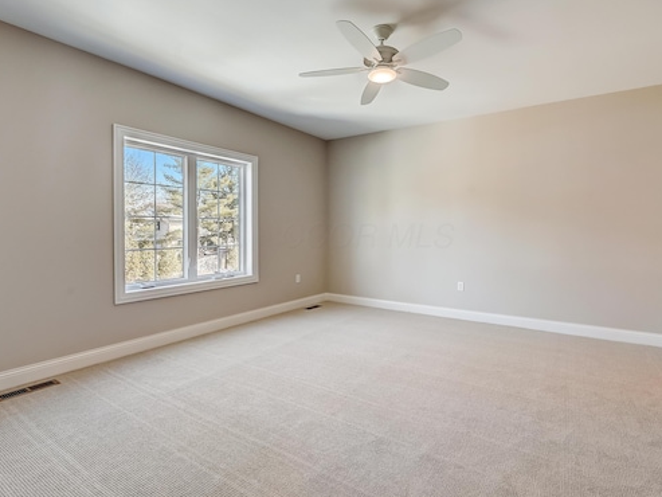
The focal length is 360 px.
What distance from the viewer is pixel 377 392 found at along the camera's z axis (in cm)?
267

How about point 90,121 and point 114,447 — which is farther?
point 90,121

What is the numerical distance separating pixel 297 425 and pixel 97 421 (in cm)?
126

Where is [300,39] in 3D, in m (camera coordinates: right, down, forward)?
(-0.22, -1.62, 2.75)

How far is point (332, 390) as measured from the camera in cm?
275

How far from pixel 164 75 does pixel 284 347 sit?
115 inches

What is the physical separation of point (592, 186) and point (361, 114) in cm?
281

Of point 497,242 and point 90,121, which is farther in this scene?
point 497,242

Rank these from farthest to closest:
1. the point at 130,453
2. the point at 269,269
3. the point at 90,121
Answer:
the point at 269,269 > the point at 90,121 > the point at 130,453

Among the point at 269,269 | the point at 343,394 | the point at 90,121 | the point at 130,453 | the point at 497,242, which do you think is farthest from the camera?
the point at 269,269

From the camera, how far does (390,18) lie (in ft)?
7.87

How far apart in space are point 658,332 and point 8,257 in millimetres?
5801

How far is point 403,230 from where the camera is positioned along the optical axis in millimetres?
5149

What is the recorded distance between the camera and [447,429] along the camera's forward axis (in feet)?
7.09

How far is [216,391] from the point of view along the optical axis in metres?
2.80

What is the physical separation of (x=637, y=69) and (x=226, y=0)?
3491mm

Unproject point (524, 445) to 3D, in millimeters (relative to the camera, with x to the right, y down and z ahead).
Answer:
(1092, 1101, 1951)

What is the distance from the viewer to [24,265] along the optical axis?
3.03m

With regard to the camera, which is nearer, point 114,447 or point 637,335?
point 114,447

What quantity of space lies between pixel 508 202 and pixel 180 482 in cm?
410

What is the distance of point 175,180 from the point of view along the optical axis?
407 cm

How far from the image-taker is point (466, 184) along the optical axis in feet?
14.8

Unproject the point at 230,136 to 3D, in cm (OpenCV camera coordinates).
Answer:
(-119, -136, 444)
